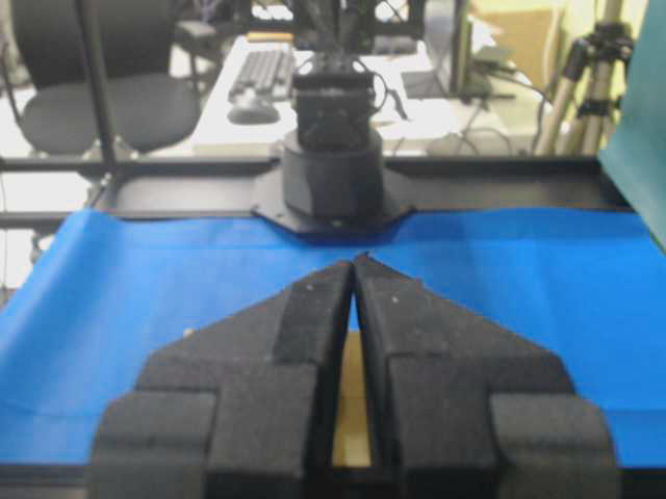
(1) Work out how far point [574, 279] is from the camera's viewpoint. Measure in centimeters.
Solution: 60.1 centimeters
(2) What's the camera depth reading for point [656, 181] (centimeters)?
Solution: 64.0 centimeters
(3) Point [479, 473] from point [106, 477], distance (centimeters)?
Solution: 4.4 centimeters
